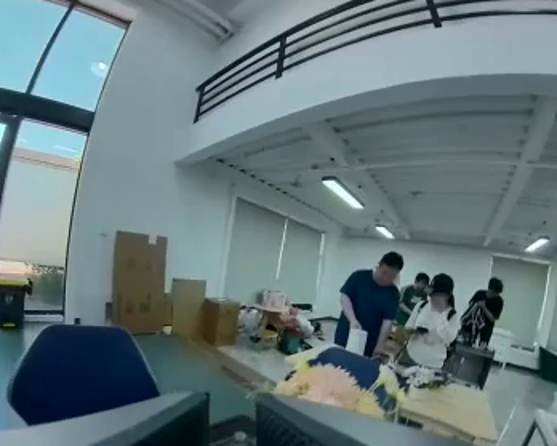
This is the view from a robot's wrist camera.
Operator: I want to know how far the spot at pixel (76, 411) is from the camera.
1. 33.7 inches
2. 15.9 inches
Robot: 2. 15.9 inches
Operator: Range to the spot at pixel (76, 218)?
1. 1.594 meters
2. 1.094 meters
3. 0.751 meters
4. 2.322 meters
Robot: 4. 2.322 meters
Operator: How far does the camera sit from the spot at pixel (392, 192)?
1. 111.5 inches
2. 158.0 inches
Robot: 2. 158.0 inches
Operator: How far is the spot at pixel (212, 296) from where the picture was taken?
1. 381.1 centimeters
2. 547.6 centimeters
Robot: 1. 381.1 centimeters
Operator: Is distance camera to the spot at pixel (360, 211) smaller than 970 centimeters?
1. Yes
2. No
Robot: 1. Yes
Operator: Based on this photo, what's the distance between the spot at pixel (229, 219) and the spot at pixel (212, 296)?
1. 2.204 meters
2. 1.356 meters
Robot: 2. 1.356 meters
